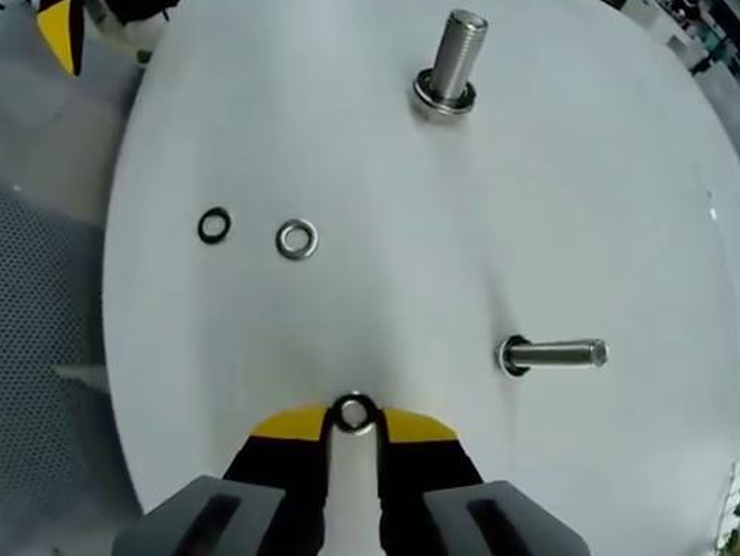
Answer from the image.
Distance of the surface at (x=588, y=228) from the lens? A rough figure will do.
It's about 15 cm away.
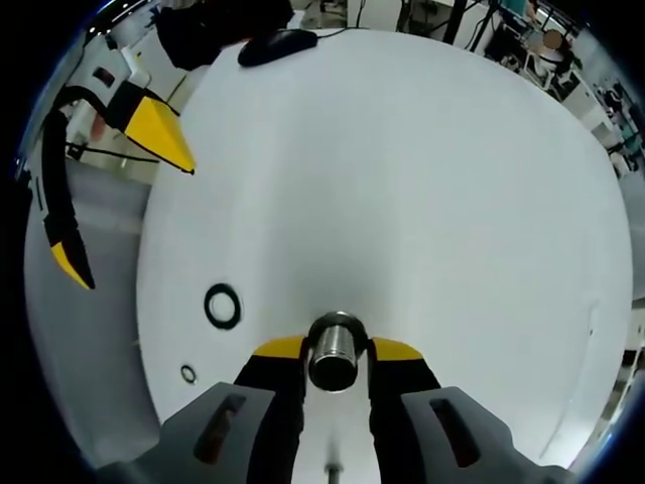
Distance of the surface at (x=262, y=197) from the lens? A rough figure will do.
It's about 16 cm away.
